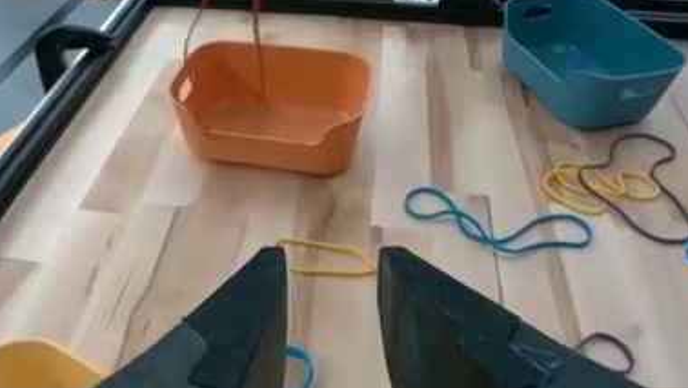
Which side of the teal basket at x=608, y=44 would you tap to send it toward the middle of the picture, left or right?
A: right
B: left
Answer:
A
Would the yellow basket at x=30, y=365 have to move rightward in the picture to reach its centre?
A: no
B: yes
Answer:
B
